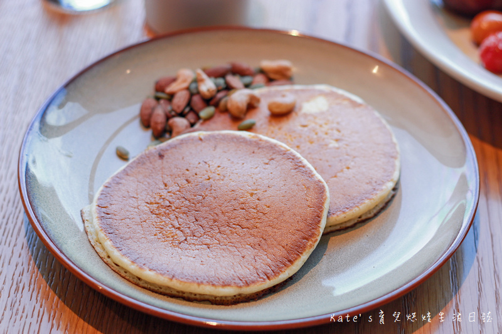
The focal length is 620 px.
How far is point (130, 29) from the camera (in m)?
0.449
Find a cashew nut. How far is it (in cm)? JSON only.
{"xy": [241, 102], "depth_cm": 34.3}
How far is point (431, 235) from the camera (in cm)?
29.6
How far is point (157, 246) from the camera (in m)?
0.281
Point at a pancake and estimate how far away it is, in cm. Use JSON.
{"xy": [210, 215], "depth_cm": 28.9}
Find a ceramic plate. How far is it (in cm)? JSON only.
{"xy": [339, 257], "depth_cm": 29.3}
